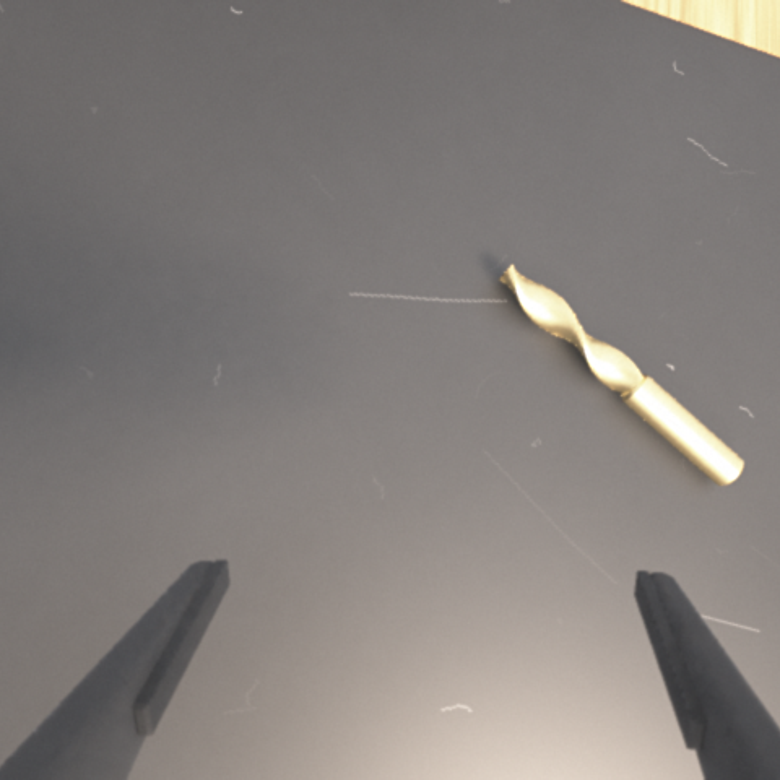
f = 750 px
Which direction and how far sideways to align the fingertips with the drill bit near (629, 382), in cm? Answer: 4.8 centimeters to the right, more or less.
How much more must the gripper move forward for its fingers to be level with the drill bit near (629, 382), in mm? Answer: Approximately 93 millimeters.
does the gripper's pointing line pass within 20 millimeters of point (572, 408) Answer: No.
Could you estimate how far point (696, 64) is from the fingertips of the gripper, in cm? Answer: It's 20.2 centimeters.
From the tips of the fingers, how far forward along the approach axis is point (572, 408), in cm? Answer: About 9.1 centimeters along the axis.
